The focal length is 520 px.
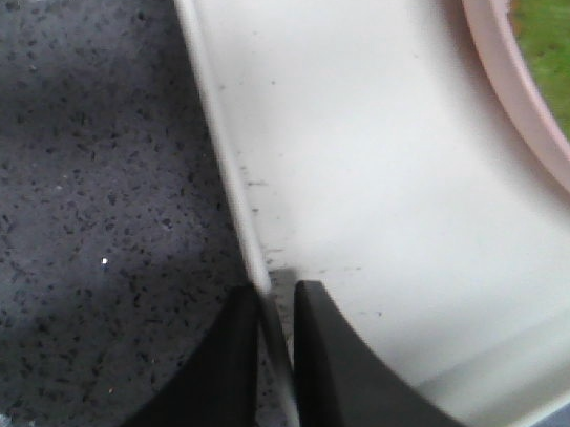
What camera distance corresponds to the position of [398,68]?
149 mm

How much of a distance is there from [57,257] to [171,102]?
0.053 meters

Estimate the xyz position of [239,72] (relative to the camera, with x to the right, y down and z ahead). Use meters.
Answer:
(-0.012, -0.038, 0.135)

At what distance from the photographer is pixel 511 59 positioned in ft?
0.462

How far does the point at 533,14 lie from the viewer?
0.148m

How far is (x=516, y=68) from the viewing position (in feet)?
0.462

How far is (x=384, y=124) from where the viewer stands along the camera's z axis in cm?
14.6

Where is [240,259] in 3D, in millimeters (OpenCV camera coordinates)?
(-13, 14, 152)

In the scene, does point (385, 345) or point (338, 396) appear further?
point (385, 345)

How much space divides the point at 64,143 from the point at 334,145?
0.242 ft

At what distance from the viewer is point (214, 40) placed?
5.31 inches

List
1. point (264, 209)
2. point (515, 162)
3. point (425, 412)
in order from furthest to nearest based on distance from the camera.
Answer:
point (515, 162)
point (264, 209)
point (425, 412)

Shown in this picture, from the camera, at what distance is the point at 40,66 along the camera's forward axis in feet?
0.451

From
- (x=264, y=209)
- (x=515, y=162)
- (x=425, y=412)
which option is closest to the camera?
(x=425, y=412)

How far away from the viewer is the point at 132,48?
144 millimetres

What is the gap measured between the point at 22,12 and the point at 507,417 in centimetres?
17.5

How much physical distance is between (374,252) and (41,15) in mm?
112

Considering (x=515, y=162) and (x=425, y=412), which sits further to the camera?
(x=515, y=162)

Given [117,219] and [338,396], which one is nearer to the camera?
[338,396]

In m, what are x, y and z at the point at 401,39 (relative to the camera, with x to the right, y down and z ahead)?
(0.034, -0.051, 0.150)

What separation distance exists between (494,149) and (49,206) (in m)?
0.129

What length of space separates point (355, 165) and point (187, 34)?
2.34 inches

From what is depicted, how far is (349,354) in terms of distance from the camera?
0.284 feet
